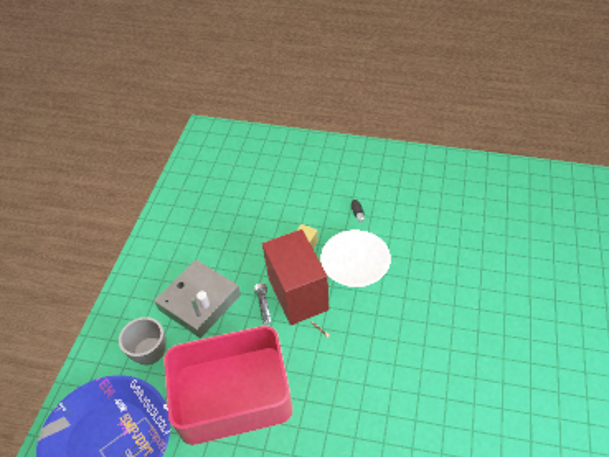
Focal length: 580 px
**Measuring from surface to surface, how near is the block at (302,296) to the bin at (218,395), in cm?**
3.7 cm

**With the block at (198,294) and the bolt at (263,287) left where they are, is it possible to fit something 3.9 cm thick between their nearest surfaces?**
No

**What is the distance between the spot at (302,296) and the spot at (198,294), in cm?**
13.7 cm

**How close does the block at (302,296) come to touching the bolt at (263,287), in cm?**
0.7 cm

